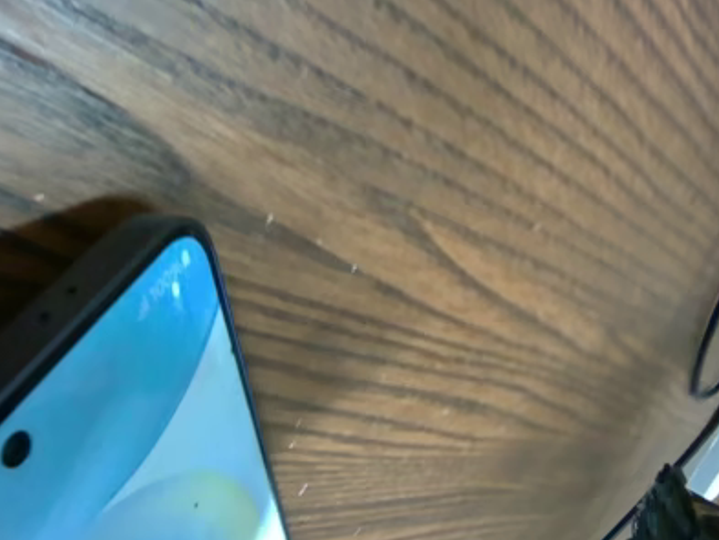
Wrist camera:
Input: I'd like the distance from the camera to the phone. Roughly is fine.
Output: 3 inches
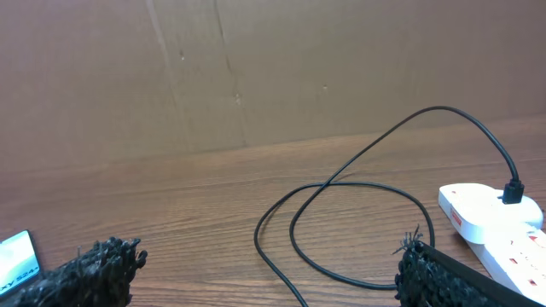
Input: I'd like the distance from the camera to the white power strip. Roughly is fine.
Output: 10 inches
